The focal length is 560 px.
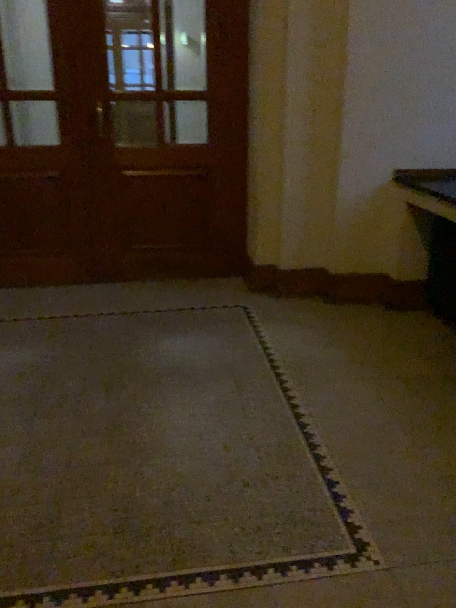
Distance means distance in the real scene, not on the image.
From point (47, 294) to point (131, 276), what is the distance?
666 mm

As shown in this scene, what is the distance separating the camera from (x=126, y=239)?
4.44 m

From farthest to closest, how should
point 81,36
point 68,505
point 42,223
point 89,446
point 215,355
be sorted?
point 42,223, point 81,36, point 215,355, point 89,446, point 68,505

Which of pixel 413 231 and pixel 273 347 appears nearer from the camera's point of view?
pixel 273 347

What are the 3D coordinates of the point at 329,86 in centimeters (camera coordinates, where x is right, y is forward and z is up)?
(67, 365, 143)

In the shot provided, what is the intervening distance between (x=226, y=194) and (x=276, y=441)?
2.42 meters

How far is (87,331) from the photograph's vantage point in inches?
143

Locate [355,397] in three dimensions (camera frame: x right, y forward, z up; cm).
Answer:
(65, 288, -47)

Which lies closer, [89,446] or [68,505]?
[68,505]

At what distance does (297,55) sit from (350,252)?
1.38 m

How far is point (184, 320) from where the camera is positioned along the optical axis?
12.4ft

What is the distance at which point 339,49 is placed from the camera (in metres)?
3.53

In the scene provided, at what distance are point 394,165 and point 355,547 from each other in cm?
262

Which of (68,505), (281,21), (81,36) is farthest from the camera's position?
(81,36)

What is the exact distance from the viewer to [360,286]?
406 cm

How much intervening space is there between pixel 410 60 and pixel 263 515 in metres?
2.91

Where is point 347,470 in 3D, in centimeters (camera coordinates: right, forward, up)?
(49, 235, -69)

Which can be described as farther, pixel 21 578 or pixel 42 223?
pixel 42 223

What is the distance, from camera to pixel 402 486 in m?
2.25

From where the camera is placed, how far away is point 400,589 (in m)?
1.81

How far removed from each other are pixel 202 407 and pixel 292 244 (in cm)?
173

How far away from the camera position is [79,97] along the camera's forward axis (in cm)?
399

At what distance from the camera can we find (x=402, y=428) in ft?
8.59
